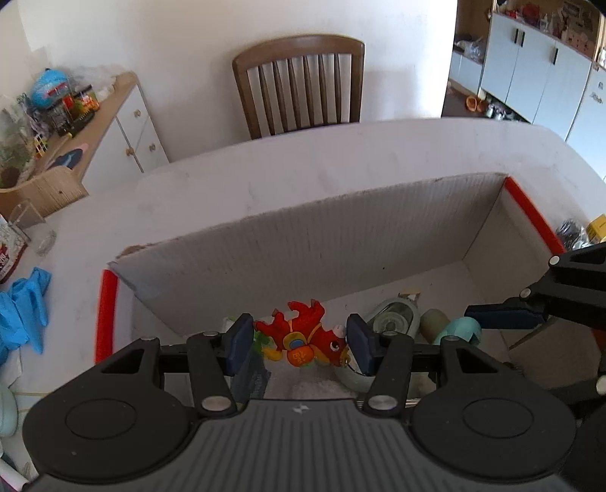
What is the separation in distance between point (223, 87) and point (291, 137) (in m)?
0.680

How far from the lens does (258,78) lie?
803mm

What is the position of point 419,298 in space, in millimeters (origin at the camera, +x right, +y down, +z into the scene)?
(102, 40, 227)

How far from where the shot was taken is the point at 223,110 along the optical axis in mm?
927

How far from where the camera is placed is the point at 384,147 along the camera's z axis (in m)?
0.358

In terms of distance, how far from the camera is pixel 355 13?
0.731 meters

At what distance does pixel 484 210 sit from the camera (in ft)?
0.610

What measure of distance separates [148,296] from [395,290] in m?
0.194

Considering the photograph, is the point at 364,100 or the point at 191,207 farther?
the point at 364,100

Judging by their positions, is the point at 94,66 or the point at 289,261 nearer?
the point at 289,261

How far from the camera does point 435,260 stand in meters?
0.229

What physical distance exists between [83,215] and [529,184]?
2.202ft

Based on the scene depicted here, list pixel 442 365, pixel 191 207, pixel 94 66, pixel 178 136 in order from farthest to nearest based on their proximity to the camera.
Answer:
pixel 178 136, pixel 94 66, pixel 191 207, pixel 442 365

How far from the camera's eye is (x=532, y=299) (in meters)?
0.114

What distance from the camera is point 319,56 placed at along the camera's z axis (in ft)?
2.637

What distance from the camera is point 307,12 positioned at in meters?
0.703

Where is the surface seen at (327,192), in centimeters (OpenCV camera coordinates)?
(3.0, -6.6, 31.3)

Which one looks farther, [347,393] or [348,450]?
[347,393]

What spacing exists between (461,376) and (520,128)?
0.602m

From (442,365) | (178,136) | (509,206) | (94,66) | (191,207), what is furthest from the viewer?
(178,136)

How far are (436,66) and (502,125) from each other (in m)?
0.844

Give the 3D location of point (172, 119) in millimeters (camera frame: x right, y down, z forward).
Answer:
(-466, -487, 884)

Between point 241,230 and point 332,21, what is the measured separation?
1005 mm
